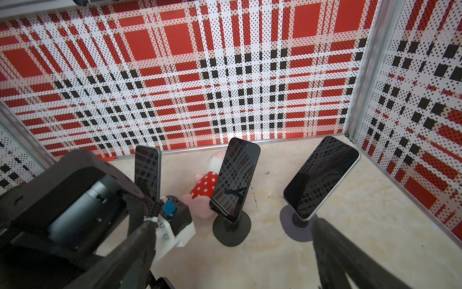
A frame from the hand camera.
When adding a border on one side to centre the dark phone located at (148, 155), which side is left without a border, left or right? right
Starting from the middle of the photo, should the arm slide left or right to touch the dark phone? left
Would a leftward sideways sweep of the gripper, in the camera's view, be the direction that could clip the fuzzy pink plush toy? yes
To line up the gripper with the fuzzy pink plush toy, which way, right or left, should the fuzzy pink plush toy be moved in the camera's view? right
